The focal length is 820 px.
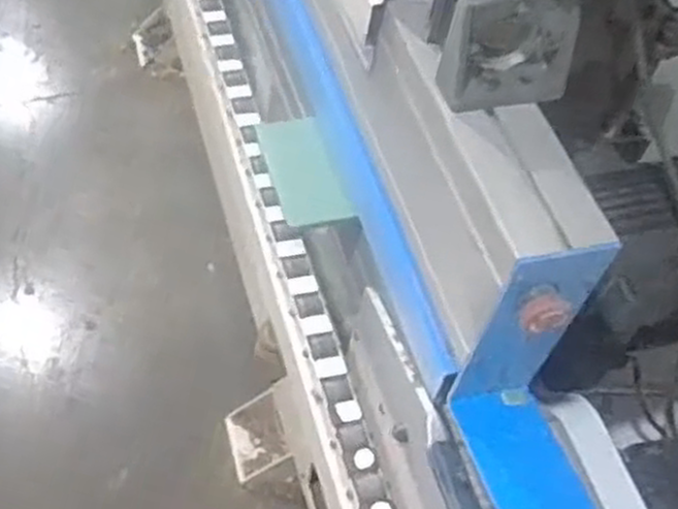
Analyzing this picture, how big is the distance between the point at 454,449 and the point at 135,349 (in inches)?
46.25

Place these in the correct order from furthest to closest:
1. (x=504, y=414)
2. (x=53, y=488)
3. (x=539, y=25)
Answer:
1. (x=53, y=488)
2. (x=504, y=414)
3. (x=539, y=25)

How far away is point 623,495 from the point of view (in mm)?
785

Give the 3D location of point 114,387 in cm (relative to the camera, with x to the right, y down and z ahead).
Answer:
(-49.6, 29.4, 175.0)

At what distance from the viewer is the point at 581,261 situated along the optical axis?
2.011 feet

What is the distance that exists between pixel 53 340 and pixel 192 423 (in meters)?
0.386

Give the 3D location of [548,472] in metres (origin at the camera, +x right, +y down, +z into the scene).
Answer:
(0.182, 0.191, 0.732)

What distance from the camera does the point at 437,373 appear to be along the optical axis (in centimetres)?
74.9

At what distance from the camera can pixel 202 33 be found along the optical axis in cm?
108.8

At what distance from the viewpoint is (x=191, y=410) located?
1.737 meters

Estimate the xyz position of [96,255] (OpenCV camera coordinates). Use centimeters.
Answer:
(-59.7, 0.2, 196.0)

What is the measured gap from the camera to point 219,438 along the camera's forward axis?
1.708 meters

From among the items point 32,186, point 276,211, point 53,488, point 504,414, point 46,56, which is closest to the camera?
point 504,414

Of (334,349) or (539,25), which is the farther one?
(334,349)

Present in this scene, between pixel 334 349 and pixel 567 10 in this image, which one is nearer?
pixel 567 10

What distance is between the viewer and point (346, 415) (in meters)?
0.777

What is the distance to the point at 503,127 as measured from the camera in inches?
26.74

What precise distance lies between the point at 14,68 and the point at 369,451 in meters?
2.025

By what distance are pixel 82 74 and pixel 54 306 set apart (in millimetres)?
778

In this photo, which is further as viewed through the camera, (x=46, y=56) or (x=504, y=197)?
(x=46, y=56)

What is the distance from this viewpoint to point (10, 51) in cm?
241.5

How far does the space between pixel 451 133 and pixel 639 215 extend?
22.4cm

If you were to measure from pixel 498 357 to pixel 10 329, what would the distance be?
1.392m
